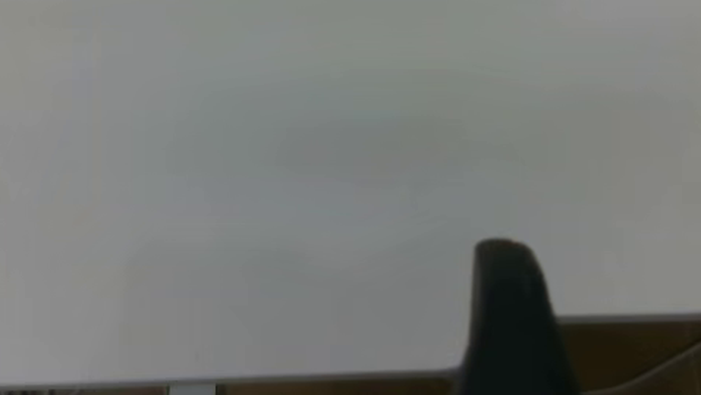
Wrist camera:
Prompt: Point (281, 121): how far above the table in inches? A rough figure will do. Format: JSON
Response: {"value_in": 0}

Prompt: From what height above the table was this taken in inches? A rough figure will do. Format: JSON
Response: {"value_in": 19}

